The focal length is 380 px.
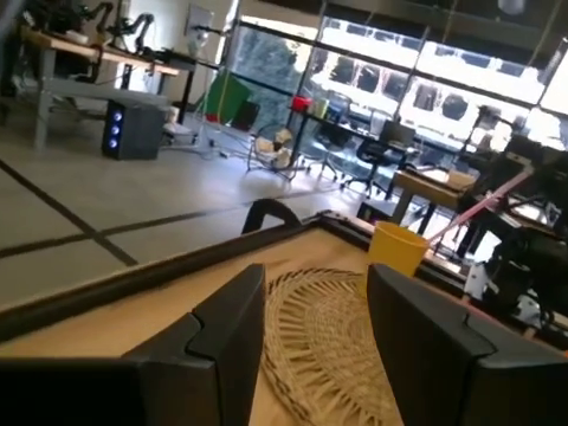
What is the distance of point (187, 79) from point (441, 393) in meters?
4.88

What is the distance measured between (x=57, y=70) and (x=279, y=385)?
3587mm

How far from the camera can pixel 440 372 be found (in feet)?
0.22

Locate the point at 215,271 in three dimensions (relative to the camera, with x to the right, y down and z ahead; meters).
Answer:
(-0.092, 0.080, 0.520)

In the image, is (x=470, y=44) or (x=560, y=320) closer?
(x=560, y=320)

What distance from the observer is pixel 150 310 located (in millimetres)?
401

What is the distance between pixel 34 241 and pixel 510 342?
2267 mm

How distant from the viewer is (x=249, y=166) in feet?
15.42

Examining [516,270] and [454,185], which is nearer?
[516,270]

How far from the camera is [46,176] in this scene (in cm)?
268.3

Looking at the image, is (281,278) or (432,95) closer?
(281,278)

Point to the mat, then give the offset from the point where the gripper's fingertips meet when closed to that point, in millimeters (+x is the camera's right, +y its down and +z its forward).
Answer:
(310,290), offset (27, 89, 431)

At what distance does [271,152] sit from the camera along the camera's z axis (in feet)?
15.71

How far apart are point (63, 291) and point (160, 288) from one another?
0.11 metres

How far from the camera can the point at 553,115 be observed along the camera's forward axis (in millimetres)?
3709

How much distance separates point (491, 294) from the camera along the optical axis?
66.3 cm

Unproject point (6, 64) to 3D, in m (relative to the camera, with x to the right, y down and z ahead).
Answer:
(-2.301, -1.232, 3.156)

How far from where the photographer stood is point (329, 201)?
4.33m
